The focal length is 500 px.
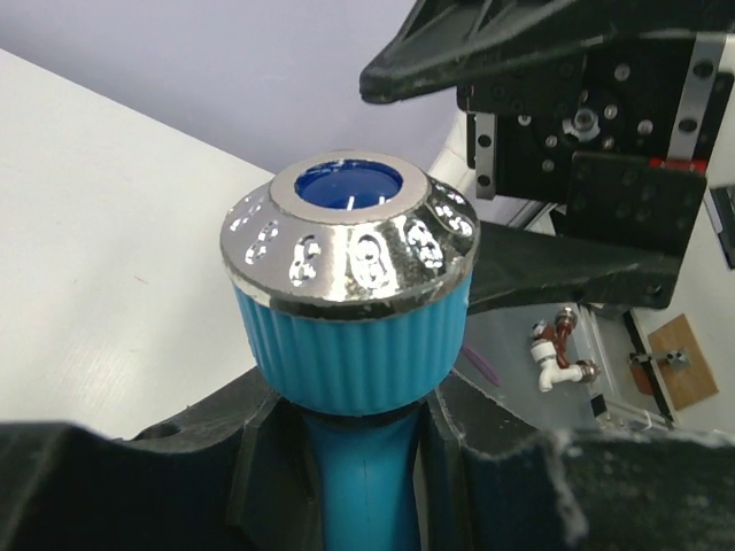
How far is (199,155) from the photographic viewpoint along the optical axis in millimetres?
765

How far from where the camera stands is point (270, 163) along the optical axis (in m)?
0.862

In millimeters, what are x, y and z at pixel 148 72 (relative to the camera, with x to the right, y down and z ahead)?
(-333, -309, 768)

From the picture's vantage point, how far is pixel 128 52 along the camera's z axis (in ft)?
2.462

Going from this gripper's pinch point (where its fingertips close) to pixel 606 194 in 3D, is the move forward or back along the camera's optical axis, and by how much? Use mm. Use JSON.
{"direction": "forward", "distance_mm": 56}

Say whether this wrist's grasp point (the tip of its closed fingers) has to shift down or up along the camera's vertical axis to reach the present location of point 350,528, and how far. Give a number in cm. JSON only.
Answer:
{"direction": "down", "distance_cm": 3.5}

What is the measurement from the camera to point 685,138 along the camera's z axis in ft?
0.607

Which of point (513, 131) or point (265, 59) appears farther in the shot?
point (265, 59)

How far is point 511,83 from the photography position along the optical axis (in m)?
0.198

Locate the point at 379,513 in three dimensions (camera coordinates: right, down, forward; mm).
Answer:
(3, 49, 102)

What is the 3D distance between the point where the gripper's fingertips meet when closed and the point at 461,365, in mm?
621

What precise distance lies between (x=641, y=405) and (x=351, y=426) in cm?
265.8

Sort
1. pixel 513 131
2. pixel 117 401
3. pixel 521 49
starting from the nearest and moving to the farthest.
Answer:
pixel 521 49 < pixel 513 131 < pixel 117 401

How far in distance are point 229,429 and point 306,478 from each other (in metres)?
0.038

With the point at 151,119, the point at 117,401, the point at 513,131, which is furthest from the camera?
the point at 151,119

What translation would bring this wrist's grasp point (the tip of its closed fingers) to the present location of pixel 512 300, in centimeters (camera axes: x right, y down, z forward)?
(5.8, -0.8, 4.8)

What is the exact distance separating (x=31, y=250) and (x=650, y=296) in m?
0.590

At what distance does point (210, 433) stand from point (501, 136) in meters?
0.196

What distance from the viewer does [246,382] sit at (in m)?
0.098

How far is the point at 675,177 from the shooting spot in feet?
0.622

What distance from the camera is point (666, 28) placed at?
15.1 centimetres

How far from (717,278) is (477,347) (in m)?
2.200

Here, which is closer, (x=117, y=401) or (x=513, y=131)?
(x=513, y=131)

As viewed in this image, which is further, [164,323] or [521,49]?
[164,323]

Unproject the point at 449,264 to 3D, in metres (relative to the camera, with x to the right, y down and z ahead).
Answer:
(0.013, -0.002, 0.078)

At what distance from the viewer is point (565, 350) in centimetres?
86.9

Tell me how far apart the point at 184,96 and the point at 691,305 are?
257.4cm
